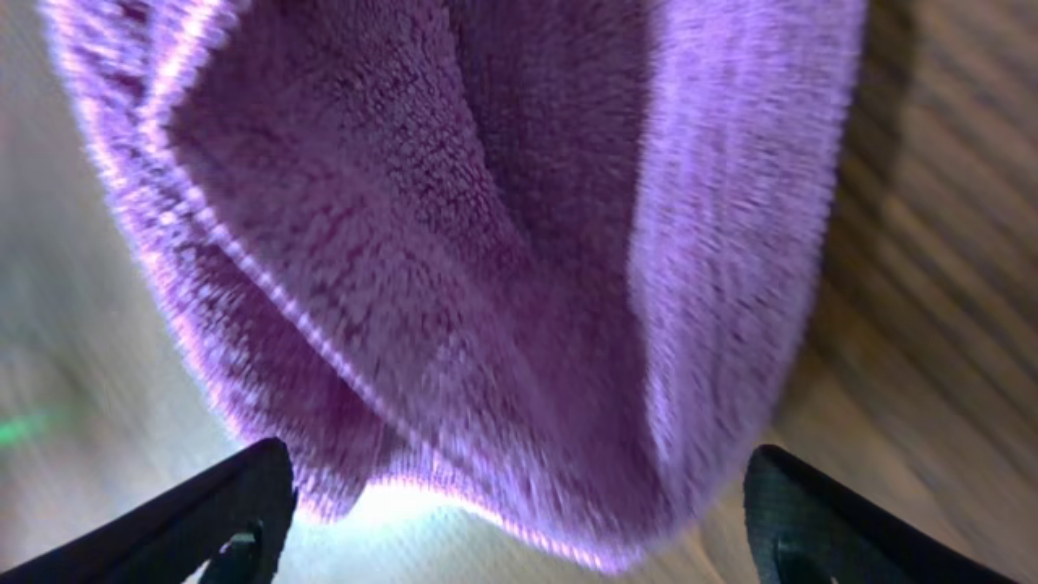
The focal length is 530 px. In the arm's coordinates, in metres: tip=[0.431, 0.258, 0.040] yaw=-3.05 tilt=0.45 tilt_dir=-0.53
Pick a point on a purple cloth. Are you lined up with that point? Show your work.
Purple cloth: at (471, 201)
Going straight down, the gripper lands at: (535, 453)
Offset right in the image ~ -0.021 m
Offset up in the image ~ 0.050 m
Image right, in the arm's axes = (cos(yaw), sin(yaw)) = (cos(-3.05), sin(-3.05)) = (-0.996, -0.091)
Image up, in the arm's axes = (-sin(yaw), cos(yaw)) = (0.091, -0.996)
Move = offset right * image right + offset up * image up = -0.021 * (-0.996, -0.091) + 0.050 * (0.091, -0.996) = (0.025, -0.048) m
Goal = tip + move = (0.431, 0.258) + (0.025, -0.048) = (0.456, 0.210) m
Length of the move = sqrt(0.025**2 + (-0.048)**2) = 0.054 m
Lined up (within 0.02 m)? 0.054 >= 0.02, so no
